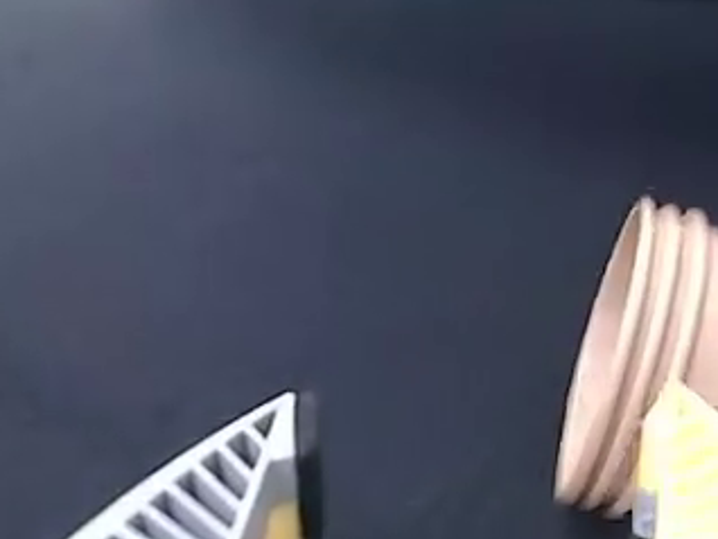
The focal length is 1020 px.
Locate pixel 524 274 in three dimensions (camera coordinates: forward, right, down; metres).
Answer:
(0.311, 0.050, 0.001)

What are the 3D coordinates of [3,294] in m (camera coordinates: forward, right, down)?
(0.309, -0.106, 0.007)

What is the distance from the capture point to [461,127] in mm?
360

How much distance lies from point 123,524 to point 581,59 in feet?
1.06

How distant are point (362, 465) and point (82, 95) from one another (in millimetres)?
190

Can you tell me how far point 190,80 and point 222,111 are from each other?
0.078 feet

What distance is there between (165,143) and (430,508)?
16.7 cm

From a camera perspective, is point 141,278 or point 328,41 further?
point 328,41

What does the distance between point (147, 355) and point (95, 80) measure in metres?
0.14

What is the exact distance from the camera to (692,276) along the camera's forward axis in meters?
0.22

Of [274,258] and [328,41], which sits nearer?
[274,258]

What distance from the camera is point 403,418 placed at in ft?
0.90

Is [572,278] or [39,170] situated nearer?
[572,278]

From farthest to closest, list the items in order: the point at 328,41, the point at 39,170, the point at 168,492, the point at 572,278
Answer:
the point at 328,41, the point at 39,170, the point at 572,278, the point at 168,492

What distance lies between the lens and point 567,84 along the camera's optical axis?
0.38 m

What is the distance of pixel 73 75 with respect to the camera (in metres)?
0.39

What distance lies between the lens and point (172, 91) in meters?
0.38

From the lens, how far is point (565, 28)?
0.40 meters

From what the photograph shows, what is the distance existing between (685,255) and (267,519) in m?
0.14

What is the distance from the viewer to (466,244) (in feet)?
1.05

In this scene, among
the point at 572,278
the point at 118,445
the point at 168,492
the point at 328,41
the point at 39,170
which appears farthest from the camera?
the point at 328,41

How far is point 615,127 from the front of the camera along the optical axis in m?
0.36

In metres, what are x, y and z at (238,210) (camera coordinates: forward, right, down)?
(0.333, -0.039, -0.019)
